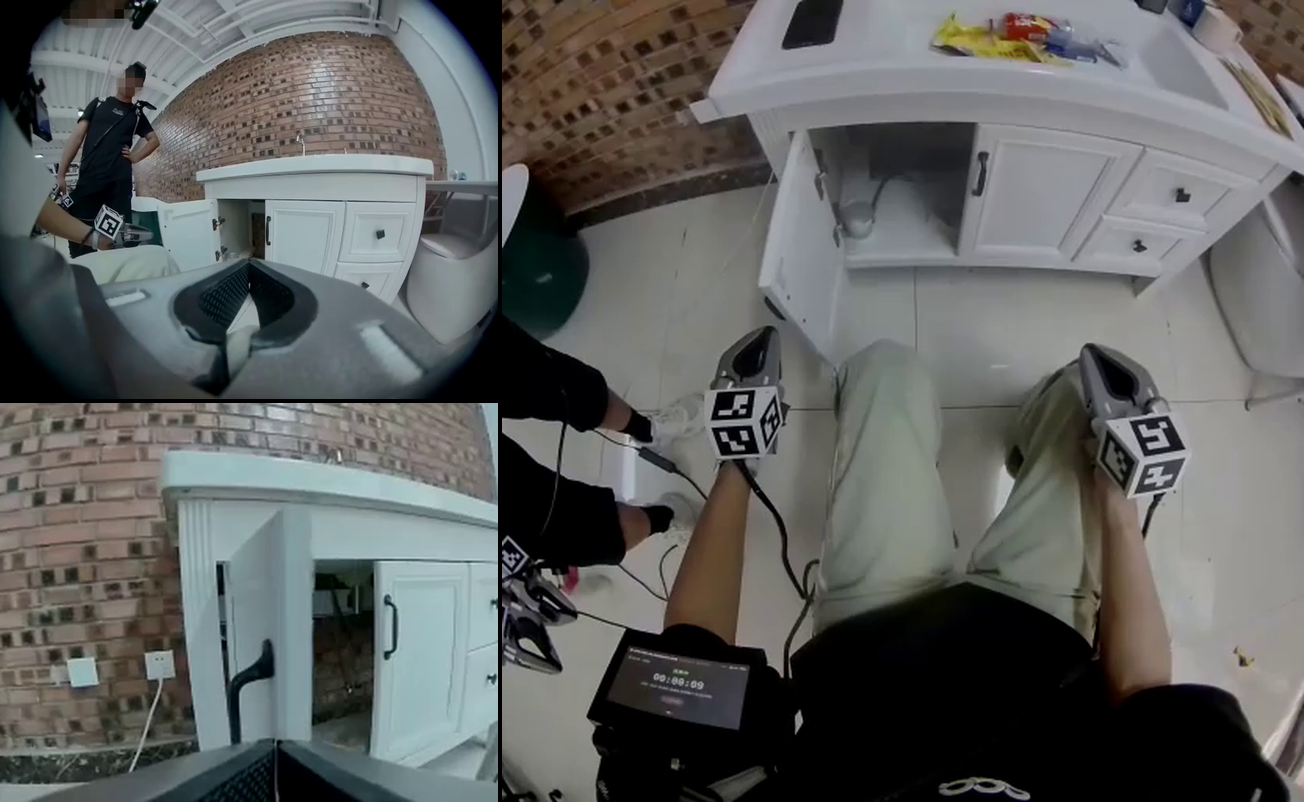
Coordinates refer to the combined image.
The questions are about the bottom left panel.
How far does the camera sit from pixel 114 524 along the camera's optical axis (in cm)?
76.3

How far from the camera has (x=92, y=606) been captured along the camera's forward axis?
763 millimetres

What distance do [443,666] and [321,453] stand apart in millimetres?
836

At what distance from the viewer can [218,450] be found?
0.823m

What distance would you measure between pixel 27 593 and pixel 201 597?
0.693 meters

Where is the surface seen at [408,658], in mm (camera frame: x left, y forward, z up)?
(-326, 486, -116)

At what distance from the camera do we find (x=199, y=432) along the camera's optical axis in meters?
0.803

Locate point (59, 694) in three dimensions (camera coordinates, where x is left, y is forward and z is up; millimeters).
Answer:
(611, 745, -286)

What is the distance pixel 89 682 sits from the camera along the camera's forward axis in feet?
2.528

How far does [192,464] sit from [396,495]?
1.100 feet

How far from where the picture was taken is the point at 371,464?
97.4 cm

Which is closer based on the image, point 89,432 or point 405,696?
point 405,696

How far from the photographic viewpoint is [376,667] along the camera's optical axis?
1.546ft

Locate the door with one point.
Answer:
(256, 629)

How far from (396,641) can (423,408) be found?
1362 millimetres

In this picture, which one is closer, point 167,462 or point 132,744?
point 167,462

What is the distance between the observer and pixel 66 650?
2.454ft

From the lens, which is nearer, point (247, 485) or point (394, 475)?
point (247, 485)
